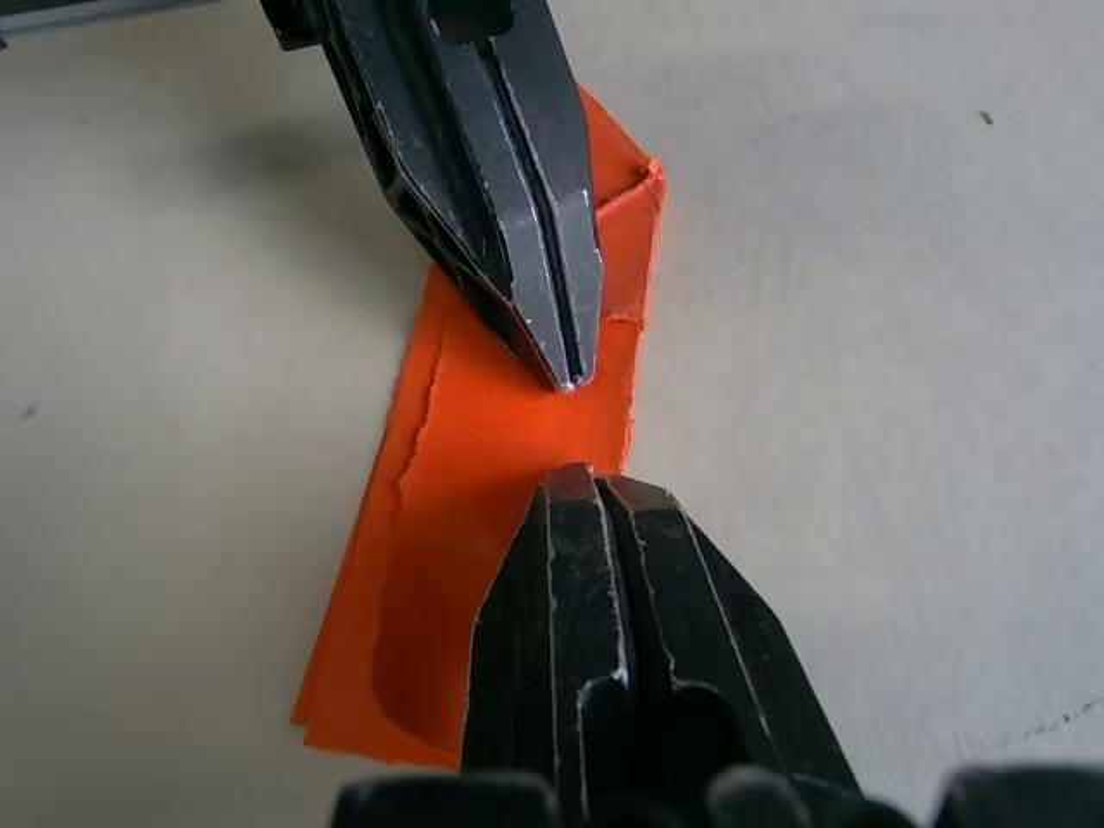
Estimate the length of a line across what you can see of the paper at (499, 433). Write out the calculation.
Real size: about 4.1 cm
Edge pixels: (393, 400), (622, 472)
Apparent size = sqrt((622 - 393)^2 + (472 - 400)^2) = 240 px
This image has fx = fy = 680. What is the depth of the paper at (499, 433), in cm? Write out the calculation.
Distance from the camera = focal length * real size / apparent size = 680 * 4.1 / 240 = 11.6 cm
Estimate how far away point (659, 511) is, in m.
0.08
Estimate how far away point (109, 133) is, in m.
0.14
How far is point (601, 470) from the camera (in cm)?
11.2
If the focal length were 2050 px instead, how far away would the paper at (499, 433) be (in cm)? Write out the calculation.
Distance from the camera = focal length * real size / apparent size = 2050 * 4.1 / 240 = 35.0 cm
